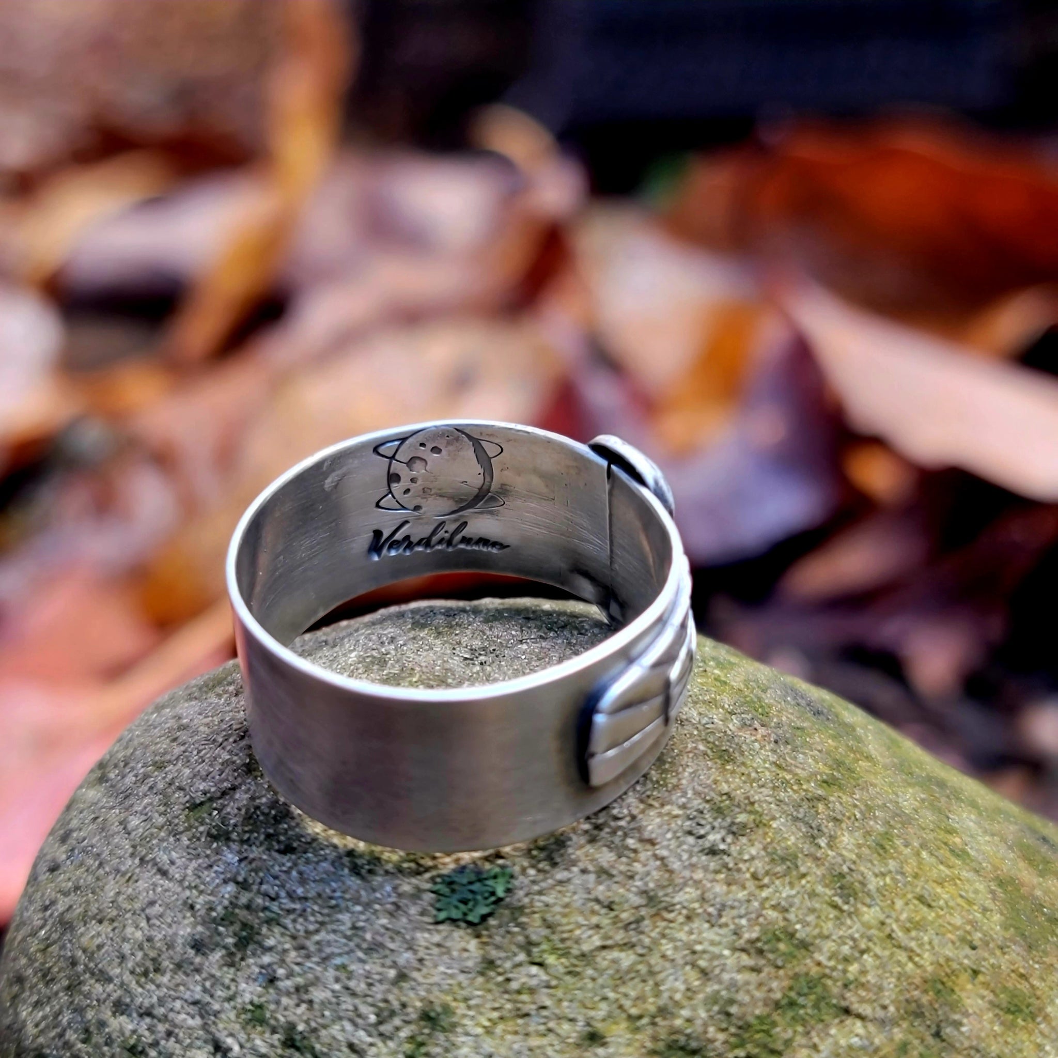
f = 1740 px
Q1. The silver ring — how wide is it in reality?
A1. Approx. 2.1 centimeters

Q2. What is the Euclidean distance between the ridged silver element at (642, 695) and the small green moss sprig at (470, 893)?
A2. Approx. 1.2 centimeters

Q3. the depth at the small green moss sprig?
A3. Approx. 7.6 centimeters

Q4. What's the z-distance of the silver ring from the camera?
A4. Approx. 7.6 centimeters

